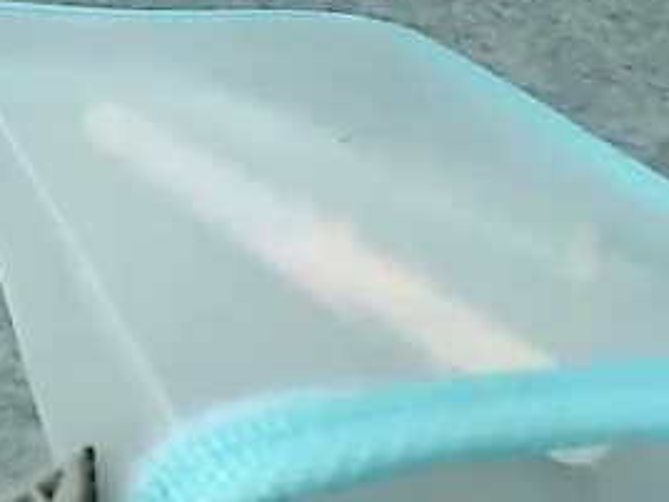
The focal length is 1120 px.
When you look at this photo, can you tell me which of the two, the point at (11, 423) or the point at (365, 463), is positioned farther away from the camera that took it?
The point at (11, 423)
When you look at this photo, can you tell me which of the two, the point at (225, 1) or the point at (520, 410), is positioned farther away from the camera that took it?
The point at (225, 1)
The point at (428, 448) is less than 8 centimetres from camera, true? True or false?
False
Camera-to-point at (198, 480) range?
Approx. 11.3 centimetres
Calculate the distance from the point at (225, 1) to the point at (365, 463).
Approx. 23.5 centimetres
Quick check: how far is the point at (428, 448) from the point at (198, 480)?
Approx. 2.5 centimetres
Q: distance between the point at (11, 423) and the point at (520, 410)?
Approx. 13.6 centimetres
